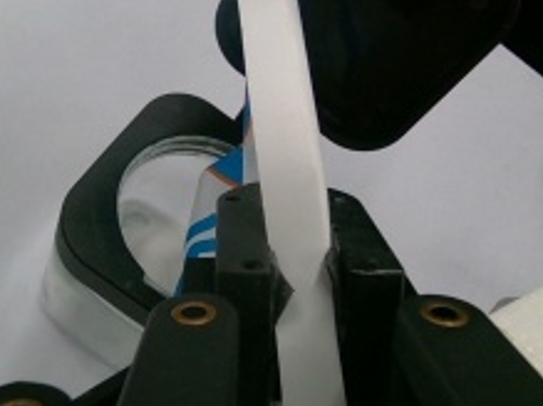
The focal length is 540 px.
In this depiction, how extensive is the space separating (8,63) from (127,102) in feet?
0.191

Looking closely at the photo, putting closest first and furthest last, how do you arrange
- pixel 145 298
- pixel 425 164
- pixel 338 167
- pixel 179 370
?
pixel 179 370 → pixel 145 298 → pixel 338 167 → pixel 425 164

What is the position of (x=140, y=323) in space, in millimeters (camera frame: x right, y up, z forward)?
(-38, -35, 153)

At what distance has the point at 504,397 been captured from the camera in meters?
0.059

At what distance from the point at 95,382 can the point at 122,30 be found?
0.183 metres

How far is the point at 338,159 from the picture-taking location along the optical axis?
0.314m

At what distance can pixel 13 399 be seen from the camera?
58mm

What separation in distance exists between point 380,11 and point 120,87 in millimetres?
153

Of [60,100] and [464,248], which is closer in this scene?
[60,100]

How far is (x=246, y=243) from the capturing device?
9.1cm

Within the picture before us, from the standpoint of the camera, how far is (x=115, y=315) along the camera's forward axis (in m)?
0.160

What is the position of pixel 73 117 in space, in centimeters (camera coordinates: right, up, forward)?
(-9.5, 4.1, 25.1)

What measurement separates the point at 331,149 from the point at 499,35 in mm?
162

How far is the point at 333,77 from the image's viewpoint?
177 millimetres

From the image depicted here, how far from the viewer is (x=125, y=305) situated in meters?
0.148

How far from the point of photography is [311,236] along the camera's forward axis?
0.097m

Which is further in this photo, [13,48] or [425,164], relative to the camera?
[425,164]

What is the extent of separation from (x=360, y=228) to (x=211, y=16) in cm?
25.5

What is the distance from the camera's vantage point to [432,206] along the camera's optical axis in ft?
1.088

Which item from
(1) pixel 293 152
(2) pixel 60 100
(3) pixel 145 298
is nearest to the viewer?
(1) pixel 293 152

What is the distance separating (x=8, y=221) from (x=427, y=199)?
234mm

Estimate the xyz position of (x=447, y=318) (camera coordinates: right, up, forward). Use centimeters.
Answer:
(2.4, -1.6, 7.5)

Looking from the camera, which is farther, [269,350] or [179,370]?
[269,350]
